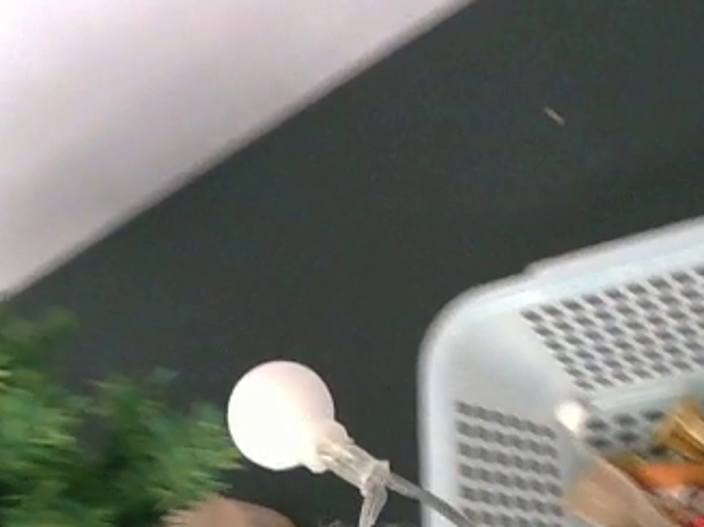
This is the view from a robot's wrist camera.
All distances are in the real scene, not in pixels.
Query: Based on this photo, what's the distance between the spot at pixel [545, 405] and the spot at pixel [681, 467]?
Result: 7.4 centimetres.
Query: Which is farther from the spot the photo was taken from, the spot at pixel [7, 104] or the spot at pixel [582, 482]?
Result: The spot at pixel [7, 104].
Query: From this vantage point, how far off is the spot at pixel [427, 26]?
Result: 65.8 centimetres.
